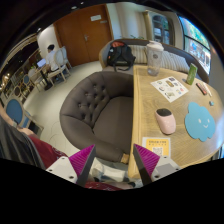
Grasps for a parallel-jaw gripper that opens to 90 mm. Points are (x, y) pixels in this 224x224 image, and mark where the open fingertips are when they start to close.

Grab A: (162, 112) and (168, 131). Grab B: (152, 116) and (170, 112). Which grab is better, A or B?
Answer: B

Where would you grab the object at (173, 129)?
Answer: [[155, 122], [176, 126]]

